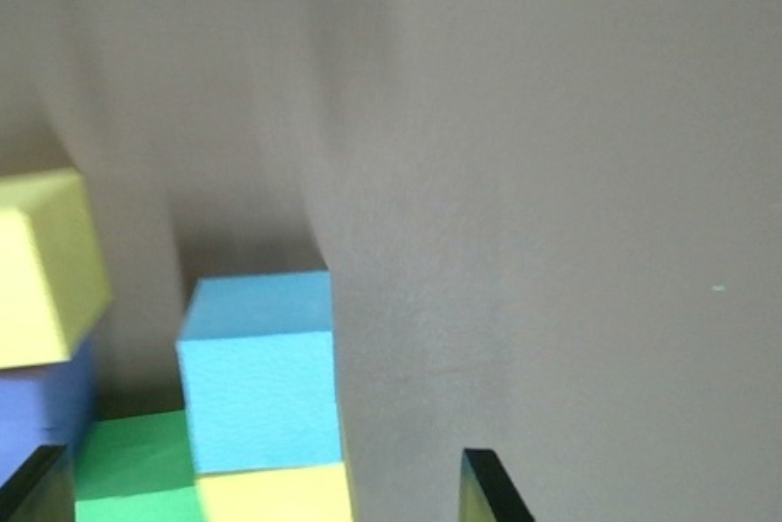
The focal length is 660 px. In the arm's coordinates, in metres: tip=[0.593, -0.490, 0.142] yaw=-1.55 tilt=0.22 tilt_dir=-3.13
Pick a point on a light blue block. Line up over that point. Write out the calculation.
Light blue block: pixel (255, 340)
Where the gripper would land: (278, 356)
Offset right in the picture ≈ -0.008 m
Offset up in the picture ≈ 0.006 m
Picture right, in the arm's axes = (cos(yaw), sin(yaw)) = (cos(-1.55), sin(-1.55)) = (0.021, -1.000)
Picture up, in the arm's axes = (-sin(yaw), cos(yaw)) = (1.000, 0.021)
Move = offset right × picture right + offset up × picture up = -0.008 × (0.021, -1.000) + 0.006 × (1.000, 0.021) = (0.006, 0.008) m
New position = tip + move = (0.593, -0.490) + (0.006, 0.008) = (0.599, -0.482) m
Distance to move = √(0.006² + 0.008²) = 0.010 m
Lined up already (within 0.02 m)? 0.010 < 0.02, so yes
